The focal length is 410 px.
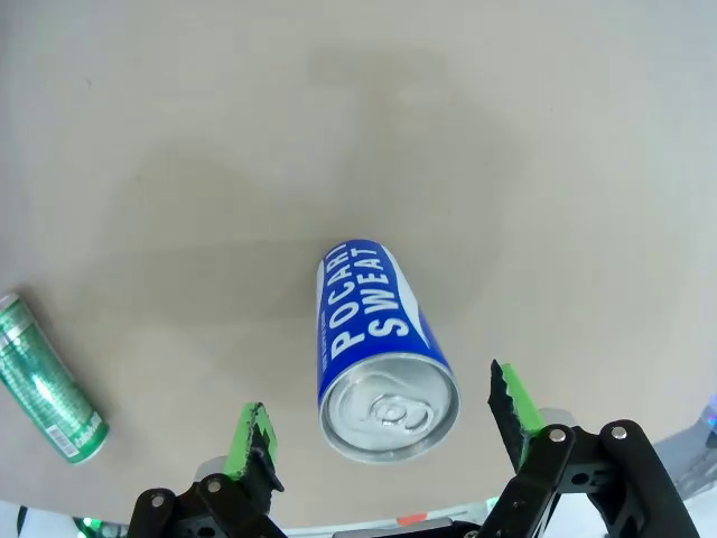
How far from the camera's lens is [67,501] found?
1.119ft

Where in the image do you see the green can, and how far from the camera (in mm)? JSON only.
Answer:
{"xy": [48, 382], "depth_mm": 227}

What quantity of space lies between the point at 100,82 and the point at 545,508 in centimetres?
28.4

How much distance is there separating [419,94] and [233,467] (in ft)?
0.684

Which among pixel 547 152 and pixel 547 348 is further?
pixel 547 348

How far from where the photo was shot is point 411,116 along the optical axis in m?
0.222

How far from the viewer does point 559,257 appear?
268 millimetres

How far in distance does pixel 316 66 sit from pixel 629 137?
0.222m

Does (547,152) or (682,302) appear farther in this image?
(682,302)

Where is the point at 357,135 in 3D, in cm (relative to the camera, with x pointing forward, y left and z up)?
(22.4, 0.1, 8.0)

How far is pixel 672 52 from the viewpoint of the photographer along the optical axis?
8.31 inches

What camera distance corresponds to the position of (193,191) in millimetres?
226

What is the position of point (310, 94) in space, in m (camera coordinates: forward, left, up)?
(0.212, 0.027, 0.101)

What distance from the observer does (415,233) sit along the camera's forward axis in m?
0.251

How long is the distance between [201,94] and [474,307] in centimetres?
22.4

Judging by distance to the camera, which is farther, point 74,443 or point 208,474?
point 74,443

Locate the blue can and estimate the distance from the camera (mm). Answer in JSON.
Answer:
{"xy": [380, 349], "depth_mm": 132}

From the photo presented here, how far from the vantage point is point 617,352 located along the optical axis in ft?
1.025

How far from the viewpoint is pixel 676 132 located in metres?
0.237
